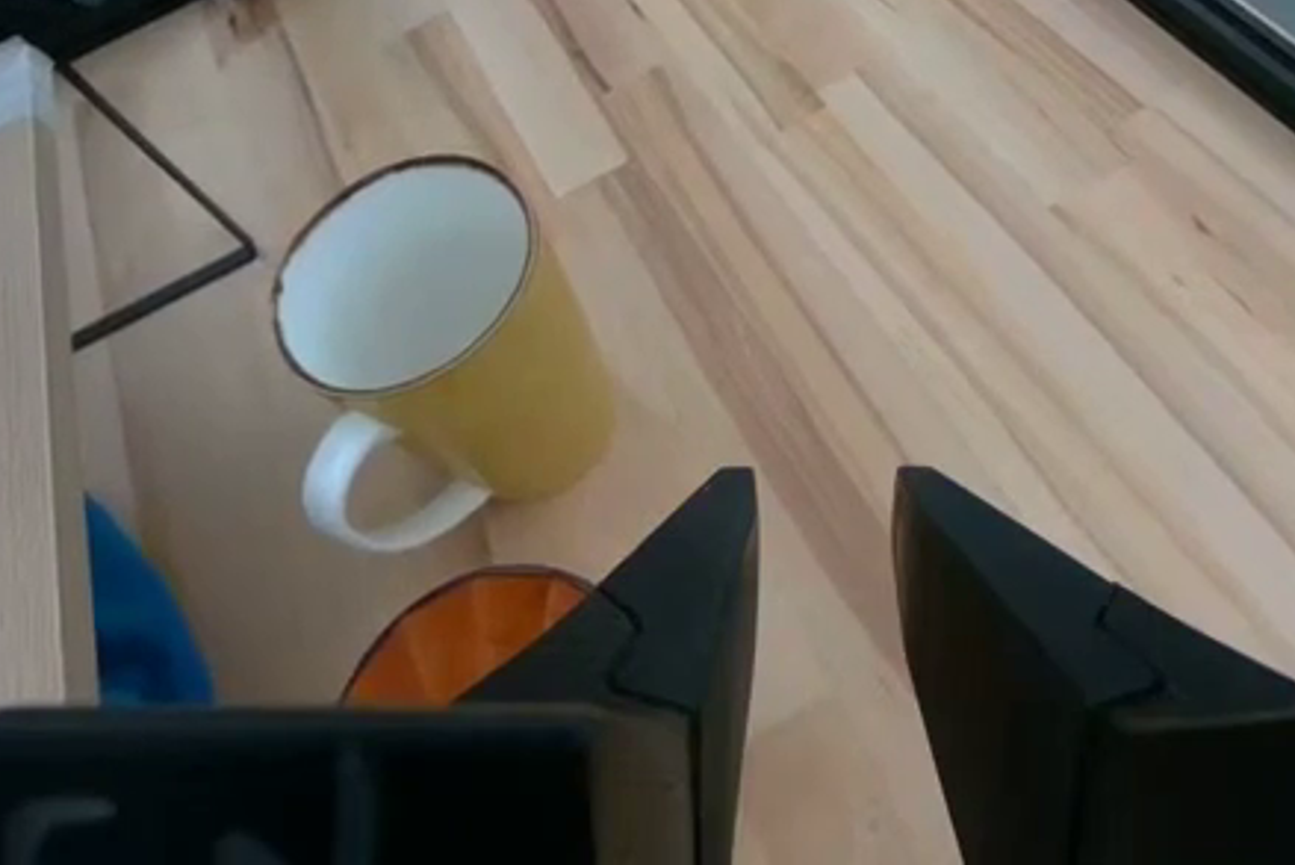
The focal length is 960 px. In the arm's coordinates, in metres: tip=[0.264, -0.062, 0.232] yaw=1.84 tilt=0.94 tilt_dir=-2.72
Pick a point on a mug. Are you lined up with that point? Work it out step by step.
Mug: pixel (432, 320)
Where the gripper would land if it went straight down: (926, 789)
Error right in the image ≈ -0.147 m
Error up in the image ≈ 0.132 m
Image right, in the arm's axes = (cos(yaw), sin(yaw)) = (cos(1.84), sin(1.84)) = (-0.266, 0.964)
Image up, in the arm's axes = (-sin(yaw), cos(yaw)) = (-0.964, -0.266)
Move = error right × image right + error up × image up = -0.147 × (-0.266, 0.964) + 0.132 × (-0.964, -0.266) = (-0.088, -0.177) m
New position = tip + move = (0.264, -0.062) + (-0.088, -0.177) = (0.176, -0.239) m
Length of the move = √((-0.088)² + (-0.177)²) = 0.198 m
Lined up (within 0.02 m)? 0.198 ≥ 0.02, so no
